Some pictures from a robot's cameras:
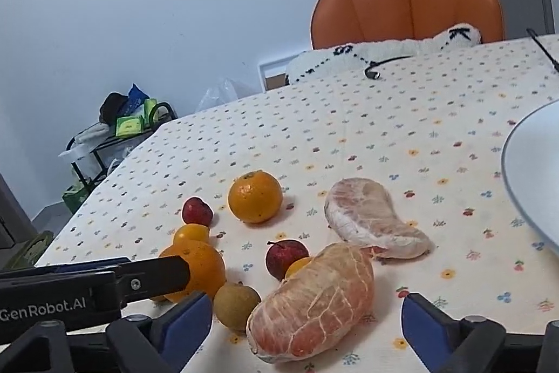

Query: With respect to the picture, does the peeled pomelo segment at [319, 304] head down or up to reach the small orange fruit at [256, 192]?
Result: up
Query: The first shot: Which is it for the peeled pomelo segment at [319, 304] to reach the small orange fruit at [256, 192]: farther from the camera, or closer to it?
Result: farther
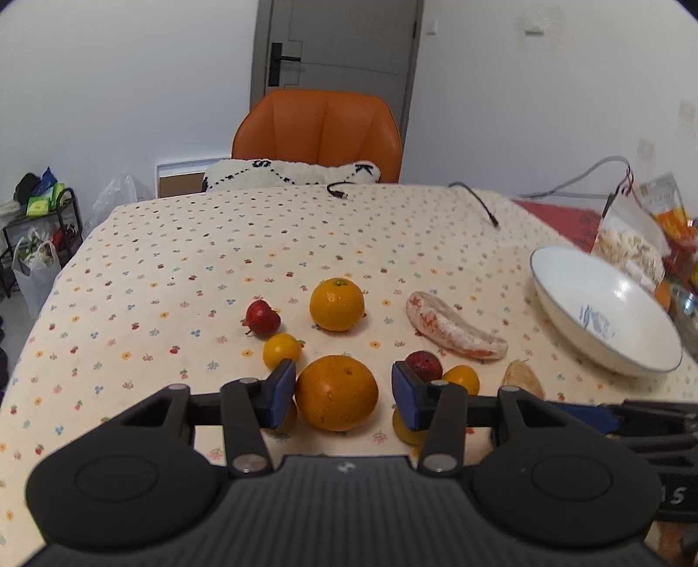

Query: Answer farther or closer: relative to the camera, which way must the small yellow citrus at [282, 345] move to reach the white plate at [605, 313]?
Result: farther
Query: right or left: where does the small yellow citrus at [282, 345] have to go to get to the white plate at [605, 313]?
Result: right
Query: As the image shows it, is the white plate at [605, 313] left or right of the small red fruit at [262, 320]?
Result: right
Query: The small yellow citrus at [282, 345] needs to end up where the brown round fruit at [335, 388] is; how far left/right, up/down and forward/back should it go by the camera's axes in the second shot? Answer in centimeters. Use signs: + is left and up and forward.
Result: (-3.3, -1.5, -3.8)
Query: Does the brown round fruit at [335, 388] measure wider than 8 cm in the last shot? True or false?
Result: false
